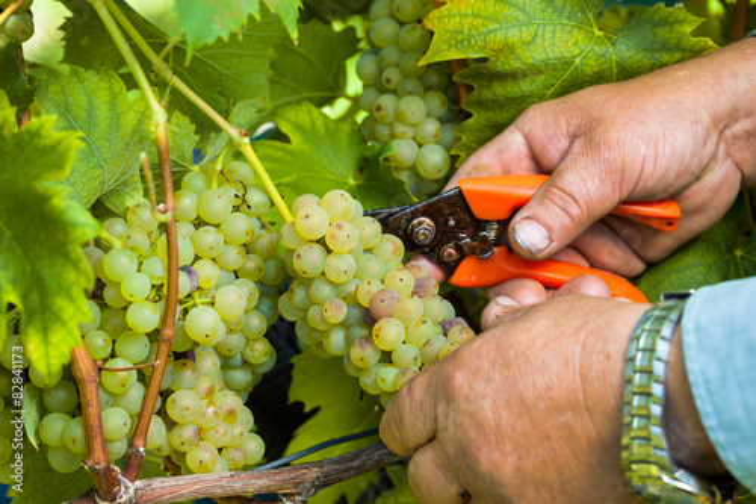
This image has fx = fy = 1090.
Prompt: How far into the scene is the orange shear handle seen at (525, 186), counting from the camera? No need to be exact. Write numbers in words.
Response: six hundred ninety-eight millimetres

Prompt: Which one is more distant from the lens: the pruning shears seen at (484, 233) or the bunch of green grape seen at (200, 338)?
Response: the pruning shears

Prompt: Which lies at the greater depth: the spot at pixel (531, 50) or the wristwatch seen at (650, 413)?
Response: the spot at pixel (531, 50)

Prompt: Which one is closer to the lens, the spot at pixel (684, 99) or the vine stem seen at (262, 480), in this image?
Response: the vine stem seen at (262, 480)

